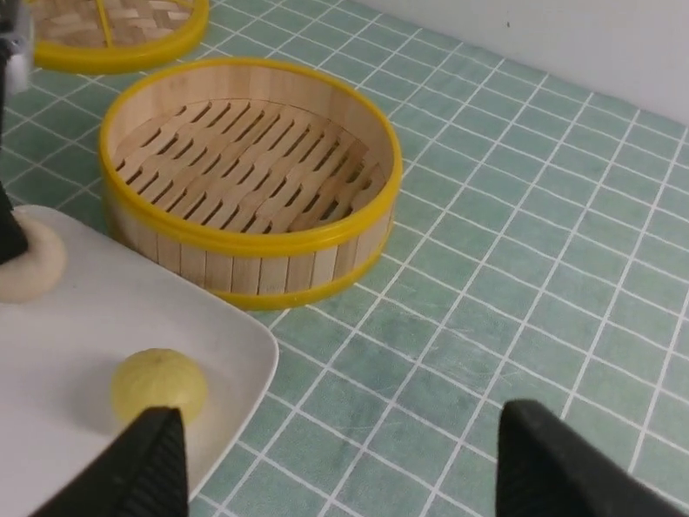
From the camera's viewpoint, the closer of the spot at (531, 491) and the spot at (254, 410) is the spot at (531, 491).
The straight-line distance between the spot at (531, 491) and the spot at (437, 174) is 23.7 inches.
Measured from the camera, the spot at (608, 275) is 24.9 inches away.
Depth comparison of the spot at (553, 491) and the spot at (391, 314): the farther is the spot at (391, 314).
